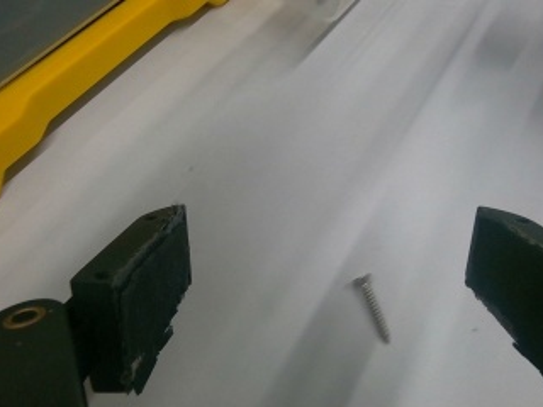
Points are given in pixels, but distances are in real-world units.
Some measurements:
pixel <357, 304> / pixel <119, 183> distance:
10.7 cm
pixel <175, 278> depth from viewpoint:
8.8 cm
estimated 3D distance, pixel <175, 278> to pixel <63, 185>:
9.4 cm
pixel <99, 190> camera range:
15.4 cm
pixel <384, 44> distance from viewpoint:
20.1 cm
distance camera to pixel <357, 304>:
13.4 cm
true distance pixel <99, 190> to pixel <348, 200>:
10.3 cm
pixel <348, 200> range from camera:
15.4 cm
